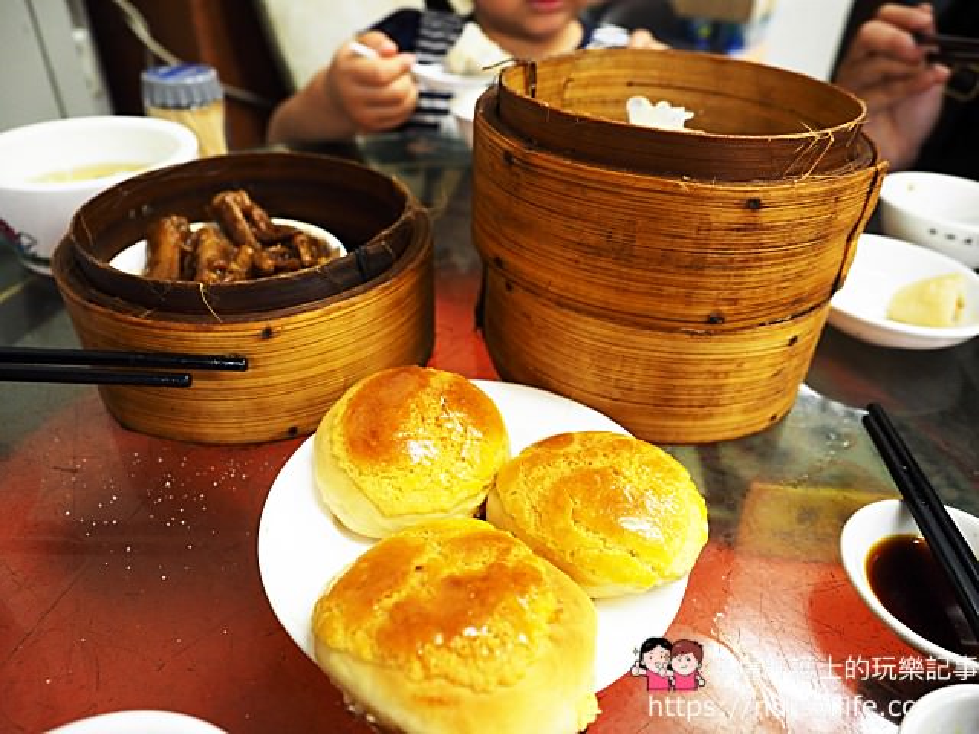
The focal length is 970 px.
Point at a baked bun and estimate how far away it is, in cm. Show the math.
Position in the image: (603, 509)
Edge pixels: (496, 479), (705, 542)
Span in the image = √((705 - 496)² + (542 - 479)²) = 218 px
Real span ≈ 8.9 cm
Distance from the camera = focal length · real span / span in the image = 970 · 8.9 / 218 = 39.6 cm
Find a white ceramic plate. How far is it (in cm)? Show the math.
Position in the image: (332, 546)
Edge pixels: (259, 528), (684, 580)
Span in the image = √((684 - 259)² + (580 - 528)²) = 428 px
Real span ≈ 17.6 cm
Distance from the camera = focal length · real span / span in the image = 970 · 17.6 / 428 = 39.9 cm
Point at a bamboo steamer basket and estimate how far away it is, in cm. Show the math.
Position in the image: (660, 276)
Edge pixels: (476, 242), (828, 306)
Span in the image = √((828 - 476)² + (306 - 242)²) = 358 px
Real span ≈ 16.6 cm
Distance from the camera = focal length · real span / span in the image = 970 · 16.6 / 358 = 45.0 cm
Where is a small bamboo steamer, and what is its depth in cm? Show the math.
Position in the image: (666, 233)
Edge pixels: (473, 211), (849, 257)
Span in the image = √((849 - 473)² + (257 - 211)²) = 379 px
Real span ≈ 17.0 cm
Distance from the camera = focal length · real span / span in the image = 970 · 17.0 / 379 = 43.5 cm
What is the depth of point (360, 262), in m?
0.481
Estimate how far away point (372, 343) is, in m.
0.491
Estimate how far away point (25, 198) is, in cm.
56.5
